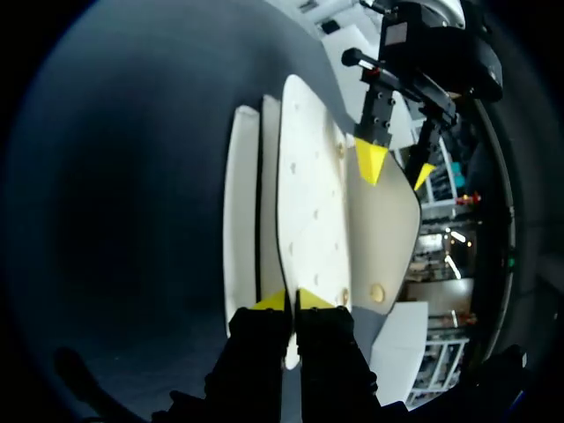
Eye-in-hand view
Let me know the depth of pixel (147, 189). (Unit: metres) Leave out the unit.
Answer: 0.086
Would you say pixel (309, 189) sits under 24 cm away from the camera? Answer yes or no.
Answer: yes
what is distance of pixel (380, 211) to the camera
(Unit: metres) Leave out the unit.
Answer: 0.183
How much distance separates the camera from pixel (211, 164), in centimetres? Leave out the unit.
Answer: 12.3
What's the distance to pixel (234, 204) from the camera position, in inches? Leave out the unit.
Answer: 5.3
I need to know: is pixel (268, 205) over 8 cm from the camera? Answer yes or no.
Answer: yes
